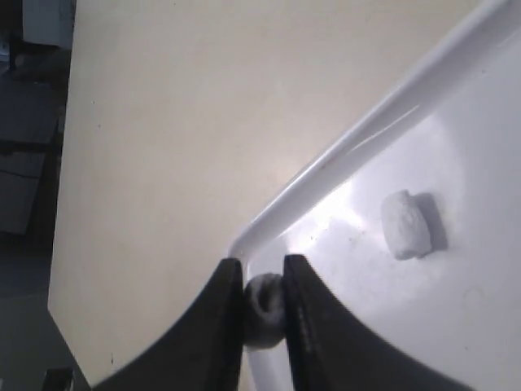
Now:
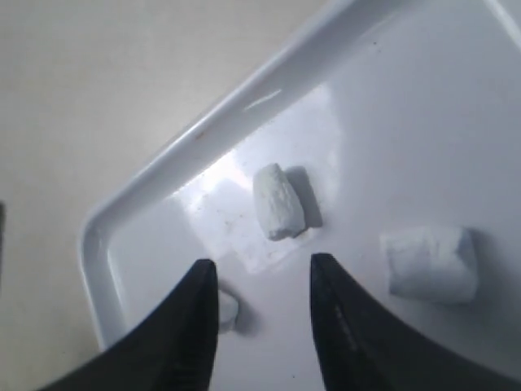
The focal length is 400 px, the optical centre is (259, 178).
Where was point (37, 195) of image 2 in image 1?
[188, 224]
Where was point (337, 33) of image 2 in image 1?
[451, 68]
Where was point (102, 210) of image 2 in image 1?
[242, 235]
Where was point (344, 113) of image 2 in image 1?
[463, 139]
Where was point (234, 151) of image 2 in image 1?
[356, 179]
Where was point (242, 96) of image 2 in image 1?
[362, 130]
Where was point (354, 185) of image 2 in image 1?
[478, 206]
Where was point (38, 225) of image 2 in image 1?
[189, 248]
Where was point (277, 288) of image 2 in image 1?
[404, 306]
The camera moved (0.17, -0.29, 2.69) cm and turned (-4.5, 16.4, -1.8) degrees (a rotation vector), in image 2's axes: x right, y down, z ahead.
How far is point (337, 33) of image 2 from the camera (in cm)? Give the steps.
Same point in image 1: (451, 68)
Lens distortion: small
Corrected for the turn = (451, 68) rotated by (4.5, -16.4, 1.8) degrees = (330, 49)
Shift in y = 49 − 33 = 16 px
Pixels from centre = 49 − 178 = -129 px
Depth = (focal length × move down − pixels from centre × move ahead) ÷ shift = (400 × (-0.29) − (-129) × 2.69) ÷ 16 = (-116 − (-347.01)) ÷ 16 = 231.01 ÷ 16 = 14.4 cm
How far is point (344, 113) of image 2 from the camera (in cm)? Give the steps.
Same point in image 1: (463, 139)
Lens distortion: small
Corrected for the turn = (463, 139) rotated by (4.5, -16.4, 1.8) degrees = (337, 116)
Shift in x = 337 − 344 = -7 px, too small to triangulate
Depth by eye ≈ 15.0 cm
